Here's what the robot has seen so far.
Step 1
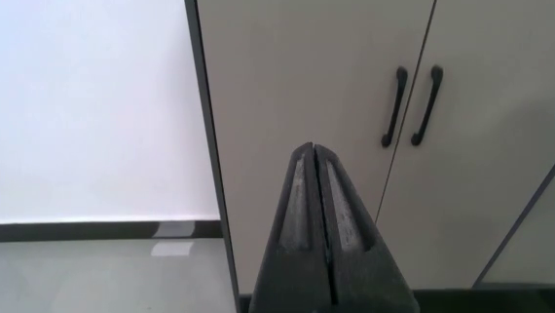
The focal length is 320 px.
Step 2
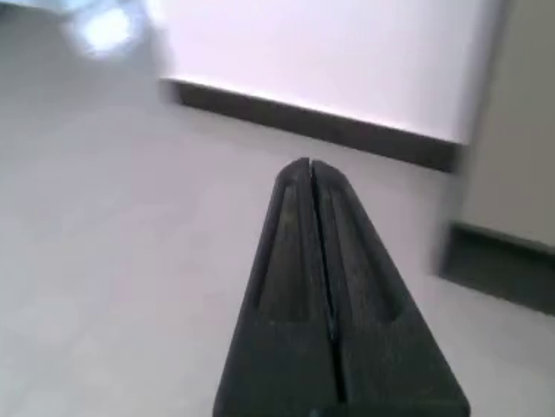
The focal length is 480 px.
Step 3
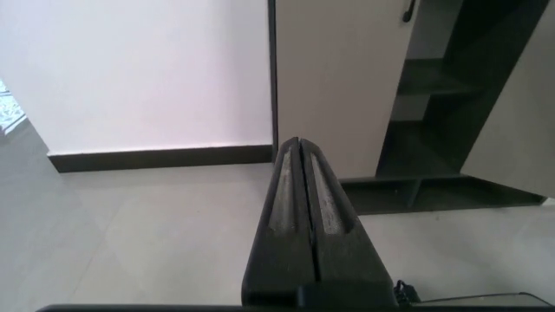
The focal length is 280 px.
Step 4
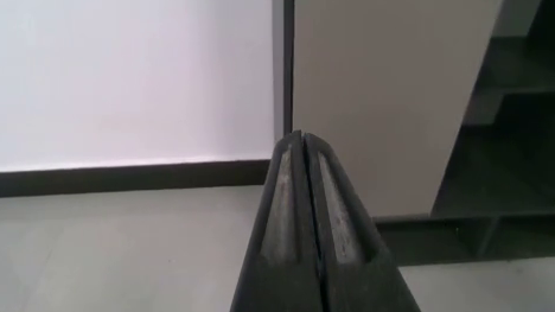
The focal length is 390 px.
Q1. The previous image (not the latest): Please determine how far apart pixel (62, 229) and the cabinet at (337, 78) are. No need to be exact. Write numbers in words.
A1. sixty centimetres

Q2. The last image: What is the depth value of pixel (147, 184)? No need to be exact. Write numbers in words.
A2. sixty-six centimetres

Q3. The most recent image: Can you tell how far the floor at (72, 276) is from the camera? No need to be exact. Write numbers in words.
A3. fifty-three centimetres

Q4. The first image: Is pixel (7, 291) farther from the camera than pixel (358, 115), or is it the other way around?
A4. pixel (7, 291)

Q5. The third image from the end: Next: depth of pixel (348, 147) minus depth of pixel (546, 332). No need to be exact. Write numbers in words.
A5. twenty-one centimetres

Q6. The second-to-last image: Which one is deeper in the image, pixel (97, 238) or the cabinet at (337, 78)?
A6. pixel (97, 238)

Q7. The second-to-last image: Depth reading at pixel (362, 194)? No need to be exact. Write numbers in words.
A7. sixty centimetres

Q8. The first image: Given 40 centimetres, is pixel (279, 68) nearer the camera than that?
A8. yep

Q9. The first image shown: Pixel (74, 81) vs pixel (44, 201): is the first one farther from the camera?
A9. nope

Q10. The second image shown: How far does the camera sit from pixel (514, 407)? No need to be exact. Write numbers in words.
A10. forty-eight centimetres

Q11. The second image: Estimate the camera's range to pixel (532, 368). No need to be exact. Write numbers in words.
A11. fifty-one centimetres

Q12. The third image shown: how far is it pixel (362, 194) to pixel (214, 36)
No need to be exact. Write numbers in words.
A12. forty-three centimetres

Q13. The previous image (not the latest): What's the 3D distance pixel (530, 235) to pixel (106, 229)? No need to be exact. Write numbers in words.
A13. eighty-three centimetres

